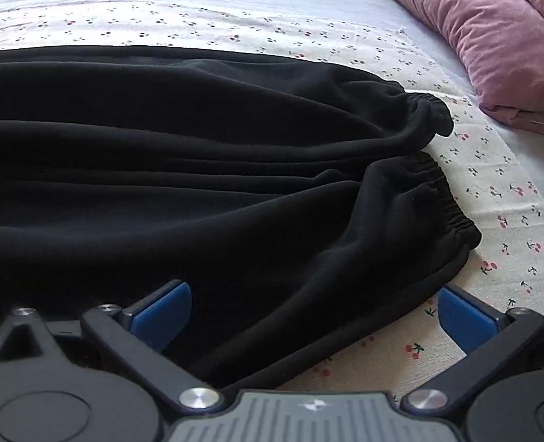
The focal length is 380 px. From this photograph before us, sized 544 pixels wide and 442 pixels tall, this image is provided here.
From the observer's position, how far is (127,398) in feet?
0.187

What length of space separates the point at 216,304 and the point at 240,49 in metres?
0.339

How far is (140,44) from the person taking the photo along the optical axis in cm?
40.5

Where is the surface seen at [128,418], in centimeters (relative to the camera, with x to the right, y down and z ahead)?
(-2.3, 3.1, 5.3)

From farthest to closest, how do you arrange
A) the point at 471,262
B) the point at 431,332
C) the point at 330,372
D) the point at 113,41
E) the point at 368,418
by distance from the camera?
the point at 113,41
the point at 471,262
the point at 431,332
the point at 330,372
the point at 368,418

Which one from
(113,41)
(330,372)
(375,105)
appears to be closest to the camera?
(330,372)

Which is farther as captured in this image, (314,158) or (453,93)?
(453,93)

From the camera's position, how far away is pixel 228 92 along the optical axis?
0.954 feet

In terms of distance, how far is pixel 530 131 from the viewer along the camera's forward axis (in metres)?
0.424

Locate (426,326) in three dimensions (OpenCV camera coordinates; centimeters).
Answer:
(9.6, 6.8, 22.5)

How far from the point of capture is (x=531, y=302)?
0.245 metres

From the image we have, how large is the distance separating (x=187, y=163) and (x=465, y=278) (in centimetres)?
21.2

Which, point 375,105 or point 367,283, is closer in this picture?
point 367,283

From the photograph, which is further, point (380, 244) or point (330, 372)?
point (380, 244)

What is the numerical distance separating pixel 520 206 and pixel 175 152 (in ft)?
1.029

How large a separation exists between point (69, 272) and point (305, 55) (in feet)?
1.255

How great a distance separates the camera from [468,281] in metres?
0.252

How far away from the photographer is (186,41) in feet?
1.399

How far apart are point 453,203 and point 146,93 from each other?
0.827ft

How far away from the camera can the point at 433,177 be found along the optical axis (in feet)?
0.934

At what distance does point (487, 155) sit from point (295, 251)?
269mm

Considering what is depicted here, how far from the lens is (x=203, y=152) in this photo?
0.856 feet

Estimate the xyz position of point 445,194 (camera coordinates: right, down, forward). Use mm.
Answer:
(133, -19, 278)
